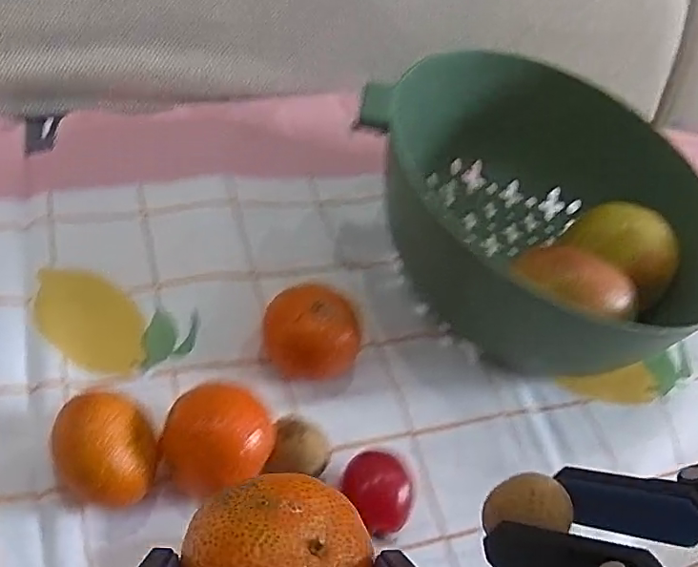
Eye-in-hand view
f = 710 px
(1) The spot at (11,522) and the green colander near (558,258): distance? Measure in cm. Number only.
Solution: 26.8
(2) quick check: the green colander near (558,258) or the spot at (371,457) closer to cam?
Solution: spot at (371,457)
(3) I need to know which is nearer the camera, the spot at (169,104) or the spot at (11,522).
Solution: spot at (11,522)
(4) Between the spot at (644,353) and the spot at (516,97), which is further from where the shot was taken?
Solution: spot at (516,97)
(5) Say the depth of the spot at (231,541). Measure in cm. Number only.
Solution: 13.8
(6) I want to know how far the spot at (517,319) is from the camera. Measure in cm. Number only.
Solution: 29.7
